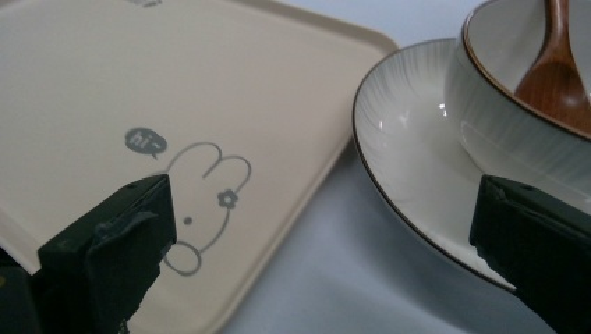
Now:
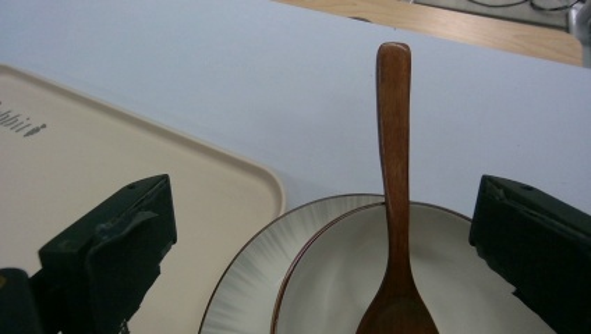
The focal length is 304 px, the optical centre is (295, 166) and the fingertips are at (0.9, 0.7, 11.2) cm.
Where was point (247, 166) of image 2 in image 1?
[356, 32]
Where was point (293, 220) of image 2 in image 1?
[417, 53]
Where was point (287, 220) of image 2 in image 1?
[410, 54]
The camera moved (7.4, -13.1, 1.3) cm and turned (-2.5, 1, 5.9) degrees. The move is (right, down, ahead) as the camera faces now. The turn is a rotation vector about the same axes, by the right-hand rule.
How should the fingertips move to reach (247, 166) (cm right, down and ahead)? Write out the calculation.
In image 1: (356, 32)
Lens distortion: small
Corrected for the turn = (356, 32) rotated by (2.5, -1, -5.9) degrees = (337, 11)
Shift in y = 11 - 166 = -155 px
Pixels from centre = 11 - 166 = -155 px
Depth = (focal length * move down - pixels from centre * move ahead) / shift = (304 * (-13.1) - (-155) * 1.3) / (-155) = (-3982.4 - (-201.5)) / (-155) = -3780.9 / (-155) = 24.4 cm
Right of the camera = (x - centre x) * depth / focal length = (247 - 295) * 24.4 / 304 = -3.9 cm
Down from the camera = (y - centre y) * depth / focal length = (166 - 166) * 24.4 / 304 = 0.0 cm
From the fingertips = (right, down, depth) - fingertips = (-3.9, 0.0, 24.4) - (0.9, 0.7, 11.2) = (-4.8, -0.7, 13.2) cm
Between the fingers? no
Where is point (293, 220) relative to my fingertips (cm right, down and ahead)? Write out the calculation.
In image 1: (417, 53)
Lens distortion: small
Corrected for the turn = (417, 53) rotated by (2.5, -1, -5.9) degrees = (400, 27)
Shift in y = 27 - 220 = -193 px
Pixels from centre = 27 - 166 = -139 px
Depth = (focal length * move down - pixels from centre * move ahead) / shift = (304 * (-13.1) - (-139) * 1.3) / (-193) = (-3982.4 - (-180.7)) / (-193) = -3801.7 / (-193) = 19.7 cm
Right of the camera = (x - centre x) * depth / focal length = (293 - 295) * 19.7 / 304 = -0.1 cm
Down from the camera = (y - centre y) * depth / focal length = (220 - 166) * 19.7 / 304 = 3.5 cm
From the fingertips = (right, down, depth) - fingertips = (-0.1, 3.5, 19.7) - (0.9, 0.7, 11.2) = (-1.0, 2.8, 8.5) cm
Between the fingers? no
